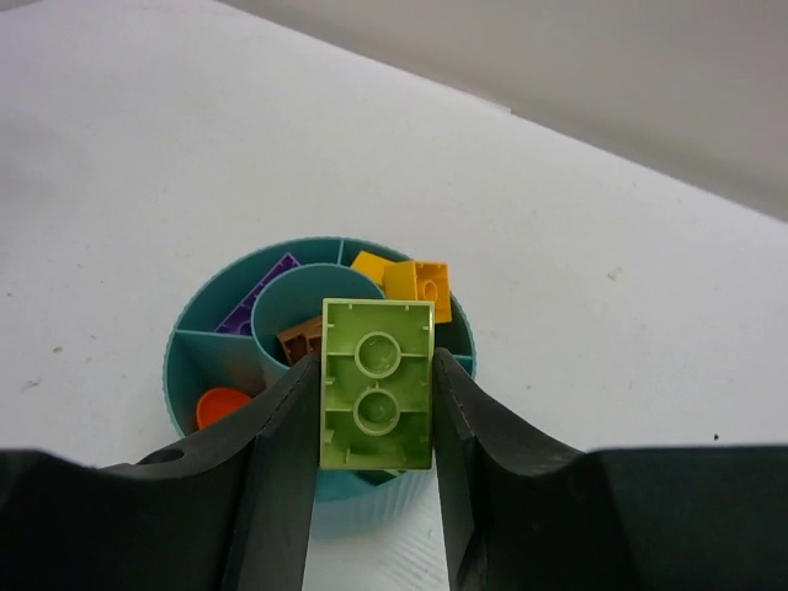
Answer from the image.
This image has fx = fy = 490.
Is the lime green brick at column 377, row 384 within a radius of 1.1 inches around the gripper fingertips? Reply YES or NO. YES
Do I correct left or right to get aligned with the divided teal bowl at column 185, row 357? Reply in plain English. left
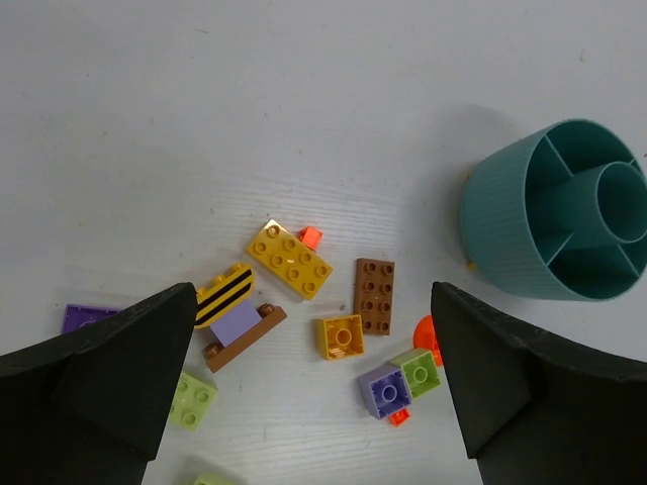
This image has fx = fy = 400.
Is the small plastic studded bricks at column 289, row 260 within a radius of 10 inches around the gripper fingertips? Reply YES or NO. YES
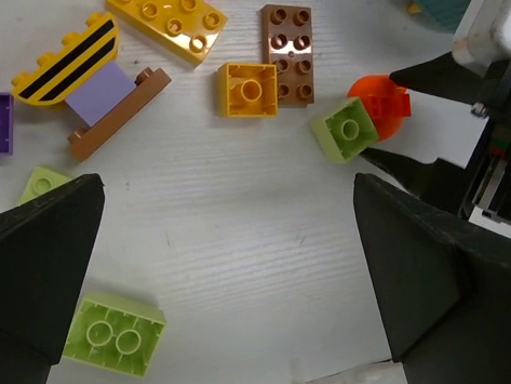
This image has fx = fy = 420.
Is the lime brick at column 115, row 338 within a radius of 3 inches around the gripper fingertips? Reply YES or NO. NO
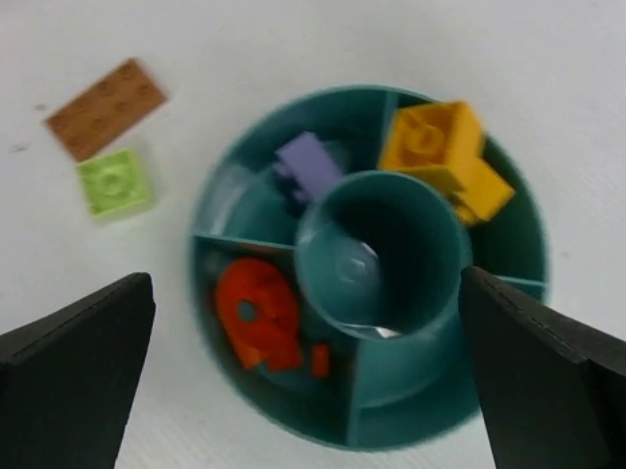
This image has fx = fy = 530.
Is the bowl at column 416, row 410 within a radius of 10 inches around the gripper fingertips? Reply YES or NO. YES
